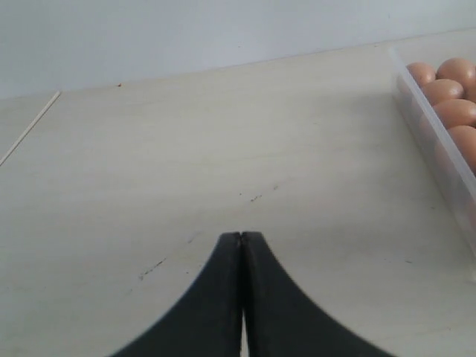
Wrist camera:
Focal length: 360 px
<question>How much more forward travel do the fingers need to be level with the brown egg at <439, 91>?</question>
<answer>roughly 29.2 cm</answer>
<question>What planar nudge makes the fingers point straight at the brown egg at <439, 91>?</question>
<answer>21.2 cm to the right and 0.5 cm up</answer>
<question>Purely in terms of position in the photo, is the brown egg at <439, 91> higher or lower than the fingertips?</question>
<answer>higher</answer>
